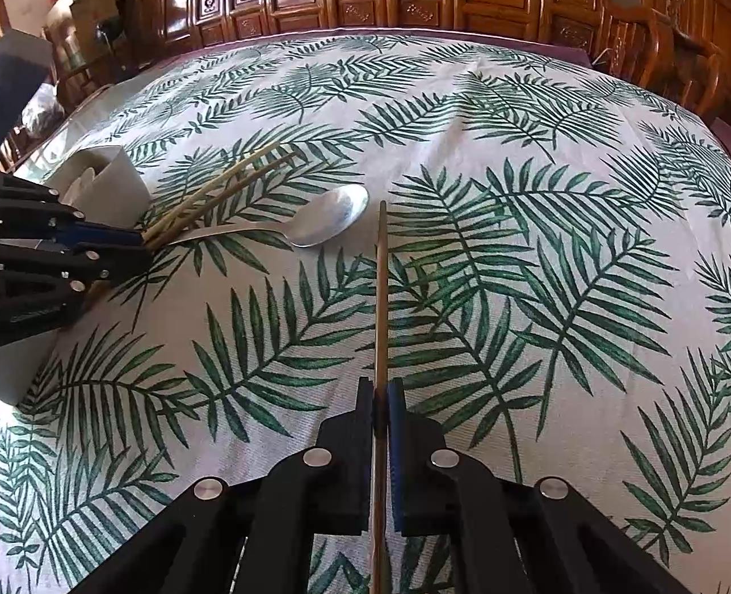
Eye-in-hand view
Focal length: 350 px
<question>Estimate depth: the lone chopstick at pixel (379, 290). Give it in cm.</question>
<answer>15.5 cm</answer>
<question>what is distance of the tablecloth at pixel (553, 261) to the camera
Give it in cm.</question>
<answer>16.1 cm</answer>
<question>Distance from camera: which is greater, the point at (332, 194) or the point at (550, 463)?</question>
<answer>The point at (332, 194)</answer>
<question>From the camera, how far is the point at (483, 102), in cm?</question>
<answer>26.7 cm</answer>
